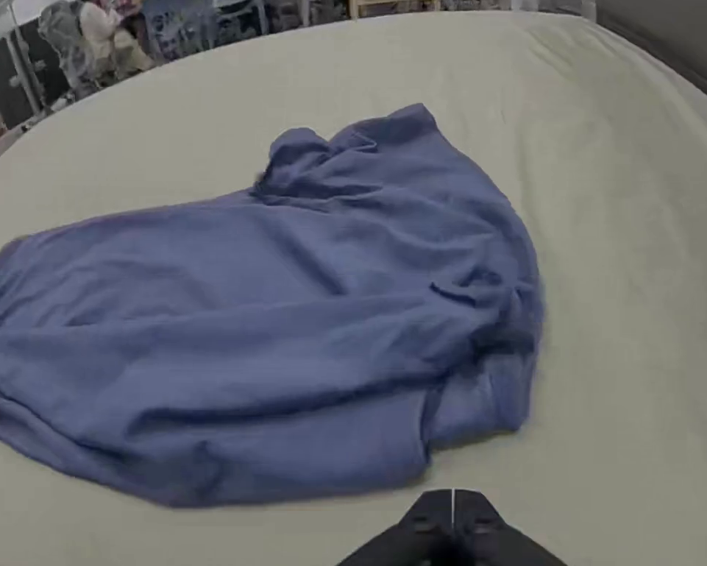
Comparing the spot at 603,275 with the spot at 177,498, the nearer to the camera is the spot at 177,498.
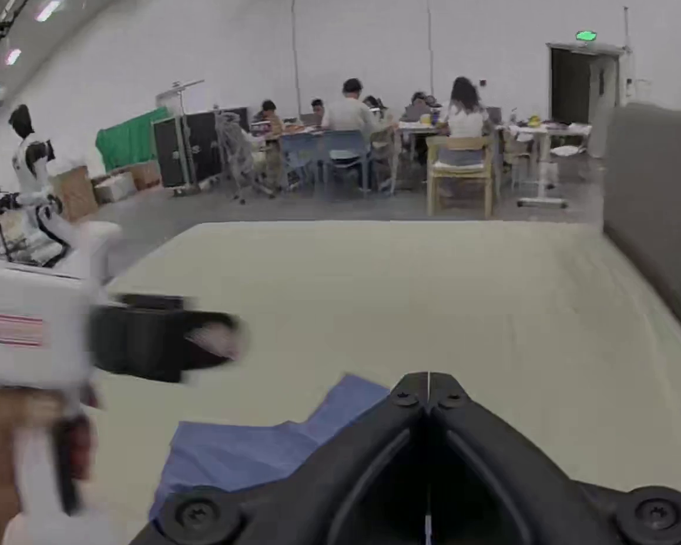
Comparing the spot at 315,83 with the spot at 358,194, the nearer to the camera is the spot at 358,194.
